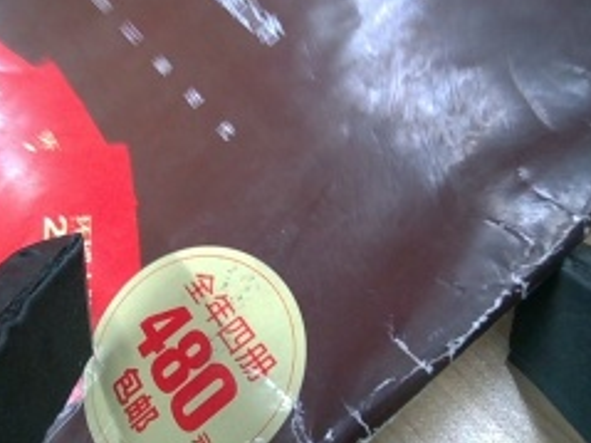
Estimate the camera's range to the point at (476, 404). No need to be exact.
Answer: 10 centimetres
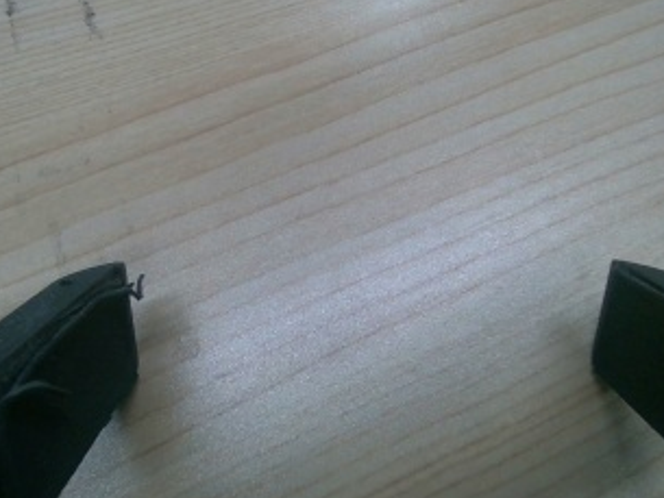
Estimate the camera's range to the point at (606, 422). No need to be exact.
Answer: 10 centimetres
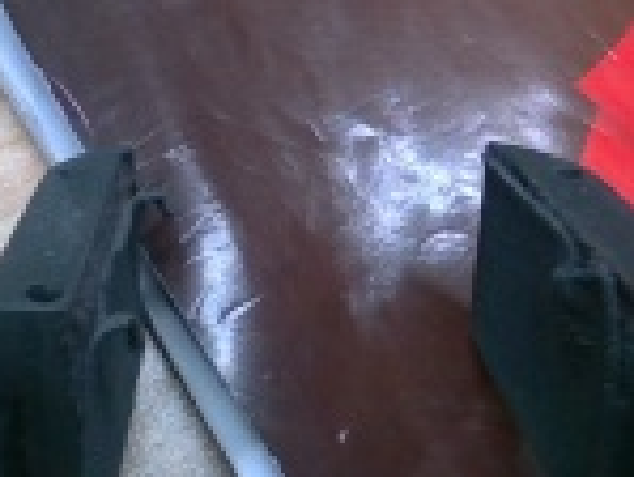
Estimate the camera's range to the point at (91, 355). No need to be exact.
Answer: 8 centimetres
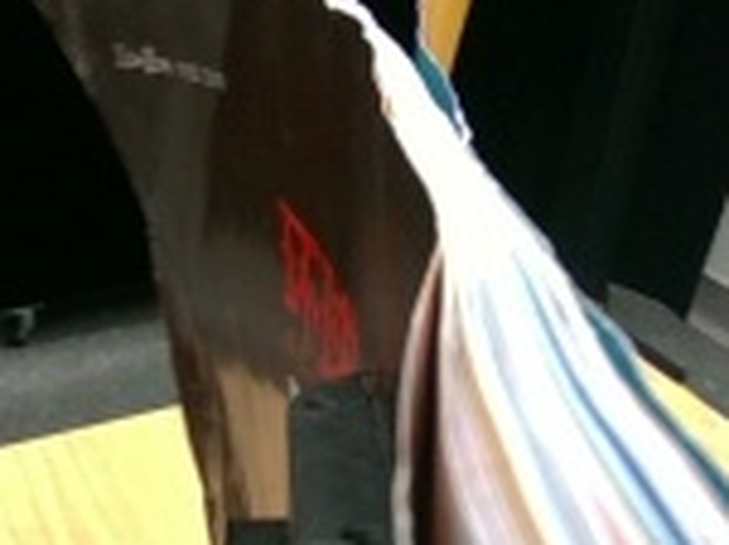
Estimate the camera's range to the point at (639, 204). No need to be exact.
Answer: 166 centimetres
